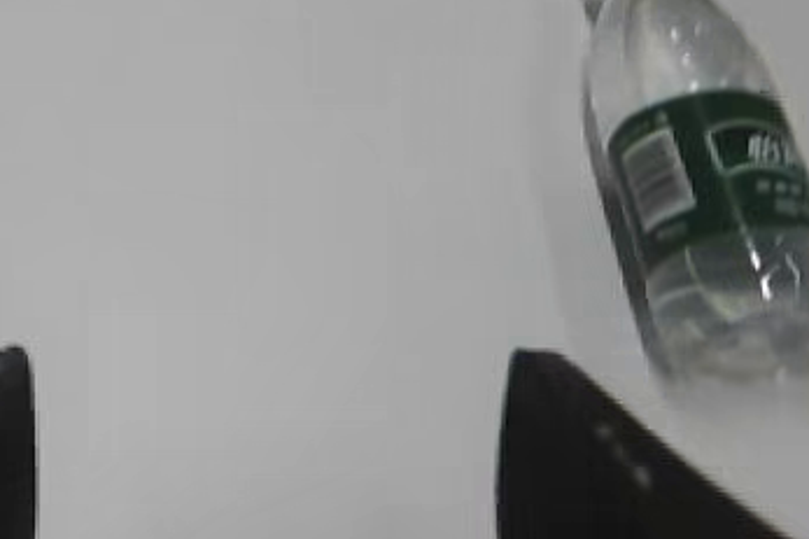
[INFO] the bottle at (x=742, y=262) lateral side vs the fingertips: right
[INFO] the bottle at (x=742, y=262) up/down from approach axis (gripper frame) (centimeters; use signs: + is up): -8.8
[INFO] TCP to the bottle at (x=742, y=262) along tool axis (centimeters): 20.6
